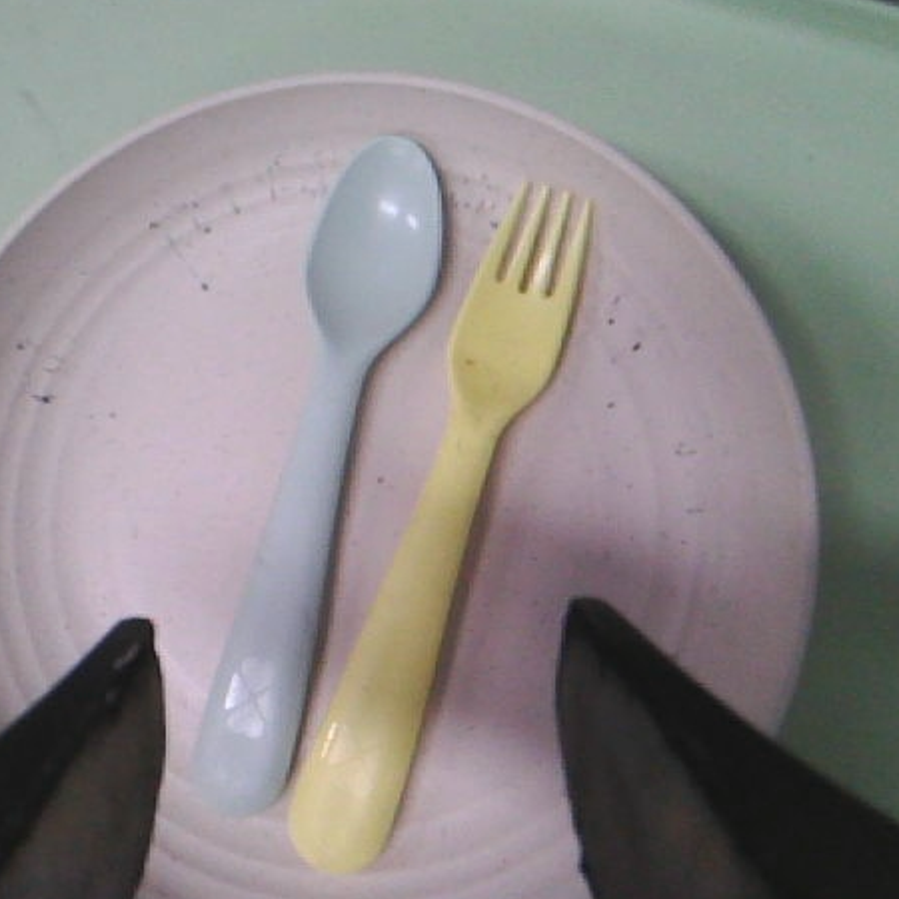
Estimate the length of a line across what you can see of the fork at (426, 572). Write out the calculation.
Actual size ≈ 16.0 cm
Endpoints: (324, 867), (558, 194)
Apparent size = sqrt((558 - 324)^2 + (867 - 194)^2) = 713 px
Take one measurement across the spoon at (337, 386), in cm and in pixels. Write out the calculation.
Actual size ≈ 15.8 cm
Endpoints: (217, 808), (408, 140)
Apparent size = sqrt((408 - 217)^2 + (808 - 140)^2) = 695 px
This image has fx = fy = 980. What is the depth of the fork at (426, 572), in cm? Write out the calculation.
Depth = focal length * actual size / apparent size = 980 * 16.0 / 713 = 22.0 cm
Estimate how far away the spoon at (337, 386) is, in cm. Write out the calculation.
Depth = focal length * actual size / apparent size = 980 * 15.8 / 695 = 22.3 cm
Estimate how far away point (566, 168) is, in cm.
22.9
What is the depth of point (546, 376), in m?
0.23
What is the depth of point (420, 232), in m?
0.23
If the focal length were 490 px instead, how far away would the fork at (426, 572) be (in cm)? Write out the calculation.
Depth = focal length * actual size / apparent size = 490 * 16.0 / 713 = 11.0 cm
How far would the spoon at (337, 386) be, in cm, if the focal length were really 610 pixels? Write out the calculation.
Depth = focal length * actual size / apparent size = 610 * 15.8 / 695 = 13.9 cm
